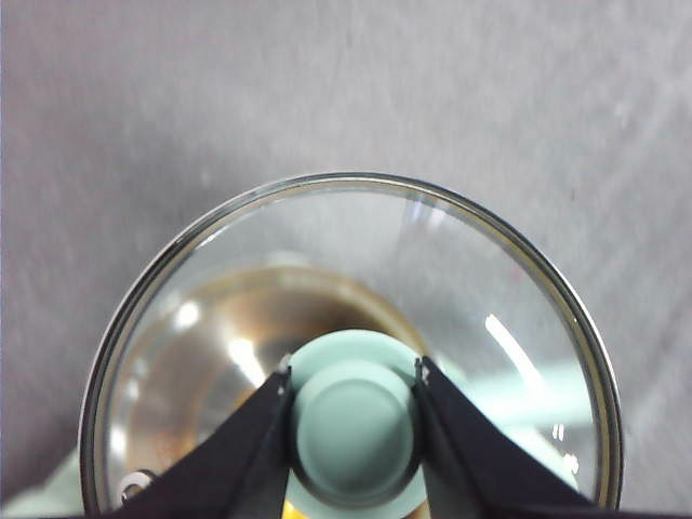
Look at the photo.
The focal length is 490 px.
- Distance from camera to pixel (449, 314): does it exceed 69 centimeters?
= No
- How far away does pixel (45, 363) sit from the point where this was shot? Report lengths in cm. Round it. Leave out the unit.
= 35
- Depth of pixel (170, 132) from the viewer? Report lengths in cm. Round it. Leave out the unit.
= 42
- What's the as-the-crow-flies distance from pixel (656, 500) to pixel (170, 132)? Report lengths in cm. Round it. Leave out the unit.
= 46
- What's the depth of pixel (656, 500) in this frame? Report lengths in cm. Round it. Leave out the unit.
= 34
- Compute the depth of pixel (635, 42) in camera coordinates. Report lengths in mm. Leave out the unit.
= 472
